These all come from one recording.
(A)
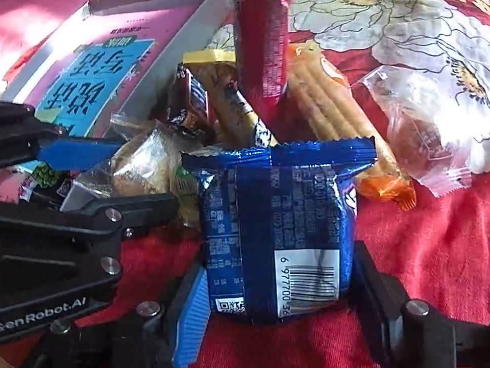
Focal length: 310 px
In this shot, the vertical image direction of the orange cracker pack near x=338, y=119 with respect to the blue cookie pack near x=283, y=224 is up.
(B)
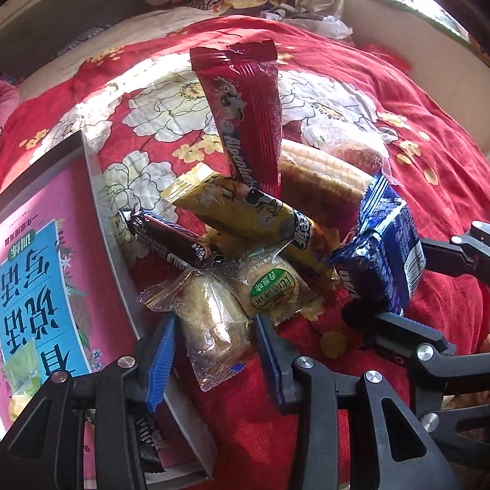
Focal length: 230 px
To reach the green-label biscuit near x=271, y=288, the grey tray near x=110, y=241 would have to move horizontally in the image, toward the right.
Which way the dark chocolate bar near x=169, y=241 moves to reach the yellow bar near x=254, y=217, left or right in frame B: right.
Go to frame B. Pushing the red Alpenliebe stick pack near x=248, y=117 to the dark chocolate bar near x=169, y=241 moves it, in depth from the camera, farther
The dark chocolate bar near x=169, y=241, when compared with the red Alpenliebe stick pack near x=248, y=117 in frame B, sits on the left.
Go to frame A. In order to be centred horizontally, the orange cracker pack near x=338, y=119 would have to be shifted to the left.
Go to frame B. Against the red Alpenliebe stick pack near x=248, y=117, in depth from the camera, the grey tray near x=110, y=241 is farther.
